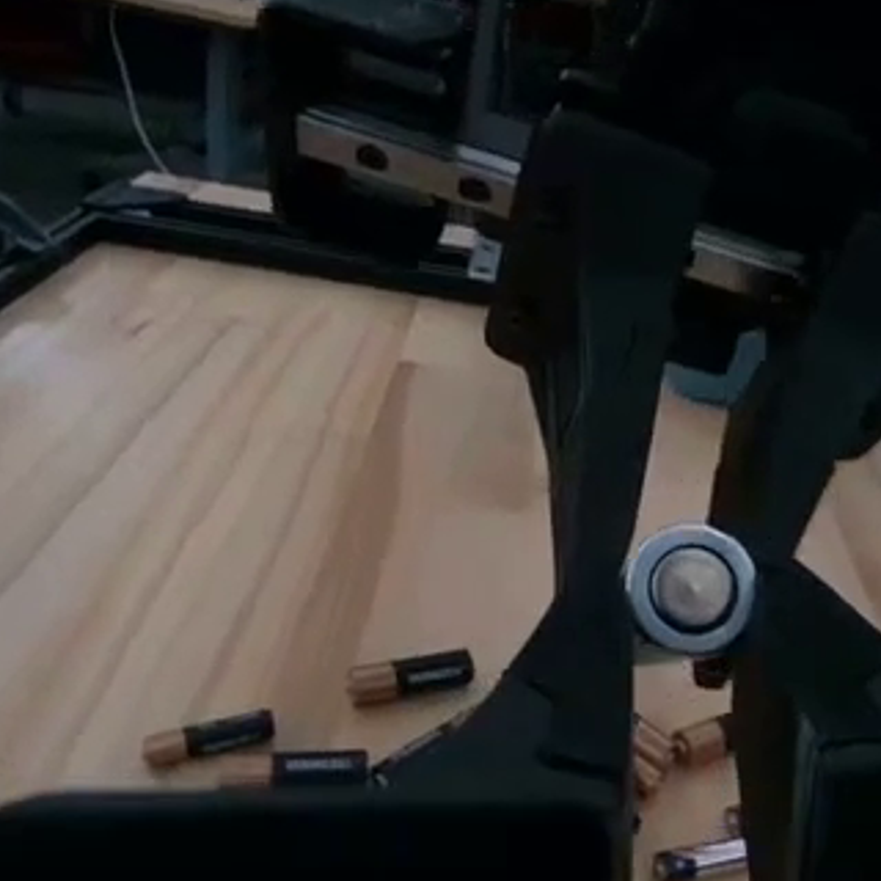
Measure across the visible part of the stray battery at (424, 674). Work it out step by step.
True size ≈ 4.8 cm
Opposite edges: (347, 689), (472, 666)
Size in the image = √((472 - 347)² + (689 - 666)²) = 127 px
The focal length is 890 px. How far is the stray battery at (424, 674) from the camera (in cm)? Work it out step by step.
Depth = focal length × true size / size in the image = 890 × 4.8 / 127 = 33.6 cm
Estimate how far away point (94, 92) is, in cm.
302.5
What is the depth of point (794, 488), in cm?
13.6
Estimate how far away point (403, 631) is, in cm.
37.9
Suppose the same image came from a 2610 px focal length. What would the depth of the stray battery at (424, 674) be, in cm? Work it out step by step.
Depth = focal length × true size / size in the image = 2610 × 4.8 / 127 = 98.6 cm
